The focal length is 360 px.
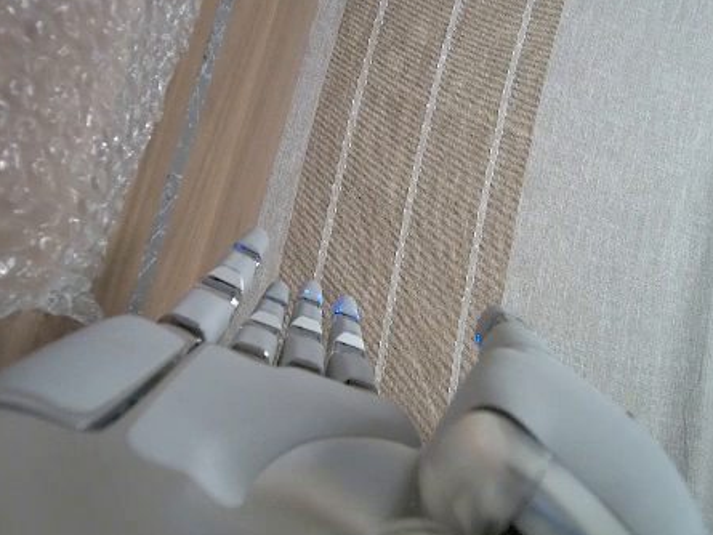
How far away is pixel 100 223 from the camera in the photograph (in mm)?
161

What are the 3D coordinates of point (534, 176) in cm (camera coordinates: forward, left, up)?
(54.4, -26.5, 12.4)

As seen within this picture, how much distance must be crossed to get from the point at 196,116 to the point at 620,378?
2.042 ft

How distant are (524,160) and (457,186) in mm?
112

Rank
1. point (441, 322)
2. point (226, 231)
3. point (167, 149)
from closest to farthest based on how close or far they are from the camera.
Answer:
point (167, 149)
point (226, 231)
point (441, 322)

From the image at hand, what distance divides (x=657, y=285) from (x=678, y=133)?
22.9 centimetres

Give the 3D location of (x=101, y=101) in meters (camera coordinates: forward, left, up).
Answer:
(0.146, 0.104, 0.062)

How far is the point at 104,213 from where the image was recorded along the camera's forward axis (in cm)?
16.3

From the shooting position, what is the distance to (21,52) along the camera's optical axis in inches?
4.30

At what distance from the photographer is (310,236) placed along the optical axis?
19.45 inches

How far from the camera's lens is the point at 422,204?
51.8 centimetres

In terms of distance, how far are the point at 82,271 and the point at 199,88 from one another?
0.443 feet

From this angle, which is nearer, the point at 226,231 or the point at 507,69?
the point at 226,231

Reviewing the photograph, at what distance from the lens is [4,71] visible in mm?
105

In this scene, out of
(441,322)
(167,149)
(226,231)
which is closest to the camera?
(167,149)

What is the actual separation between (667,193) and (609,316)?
0.207 m

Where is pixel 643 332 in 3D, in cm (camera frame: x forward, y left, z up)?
(53.8, -42.8, -9.1)

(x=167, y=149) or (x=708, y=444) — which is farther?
(x=708, y=444)

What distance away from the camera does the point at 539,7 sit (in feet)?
1.892

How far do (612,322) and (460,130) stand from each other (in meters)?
0.347

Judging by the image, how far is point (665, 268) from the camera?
55.4 cm

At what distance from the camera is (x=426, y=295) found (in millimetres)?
505

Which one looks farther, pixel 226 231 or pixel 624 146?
pixel 624 146
